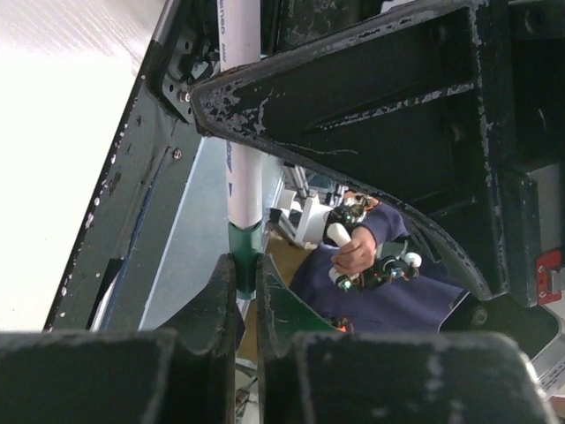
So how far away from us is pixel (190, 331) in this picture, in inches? 2.9 inches
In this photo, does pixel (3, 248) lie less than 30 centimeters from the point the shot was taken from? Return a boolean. true
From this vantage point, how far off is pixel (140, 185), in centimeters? 30.8 centimeters
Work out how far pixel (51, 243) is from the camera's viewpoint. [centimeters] 23.2 centimeters
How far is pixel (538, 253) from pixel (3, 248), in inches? 9.6 inches
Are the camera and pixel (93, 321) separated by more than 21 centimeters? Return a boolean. true
